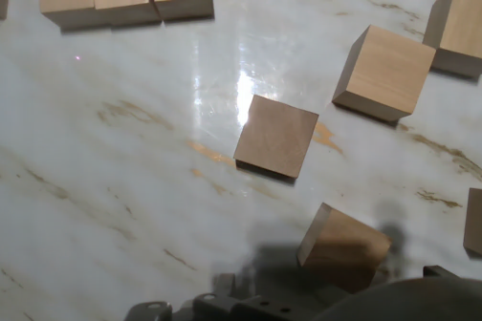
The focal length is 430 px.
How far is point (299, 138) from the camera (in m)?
0.366
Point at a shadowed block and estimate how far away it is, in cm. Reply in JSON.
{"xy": [343, 248], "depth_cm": 36.7}
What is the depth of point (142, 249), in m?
0.428
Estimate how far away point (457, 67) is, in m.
0.401
